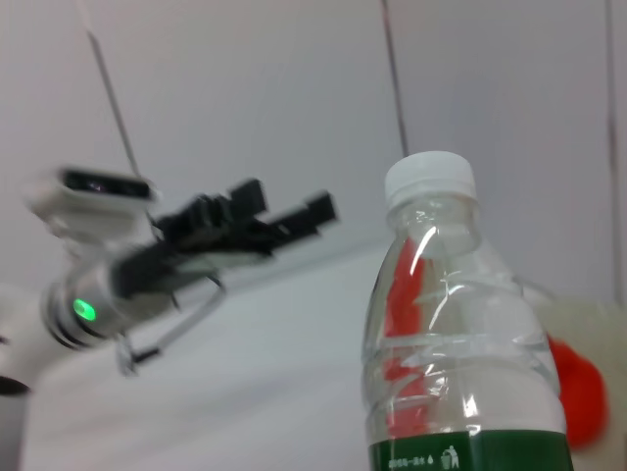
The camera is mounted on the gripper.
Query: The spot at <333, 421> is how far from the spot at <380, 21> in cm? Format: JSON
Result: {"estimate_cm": 58.3}
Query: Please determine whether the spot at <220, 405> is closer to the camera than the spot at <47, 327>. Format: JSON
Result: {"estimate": false}
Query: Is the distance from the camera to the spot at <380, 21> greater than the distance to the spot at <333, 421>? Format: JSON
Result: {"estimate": true}
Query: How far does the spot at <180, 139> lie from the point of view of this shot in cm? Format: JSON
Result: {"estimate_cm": 80.6}
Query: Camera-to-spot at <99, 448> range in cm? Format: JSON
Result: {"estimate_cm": 58.5}
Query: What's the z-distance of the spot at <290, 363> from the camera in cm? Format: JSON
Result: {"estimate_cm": 67.1}
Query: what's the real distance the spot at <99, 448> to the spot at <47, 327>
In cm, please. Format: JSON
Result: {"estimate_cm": 17.6}
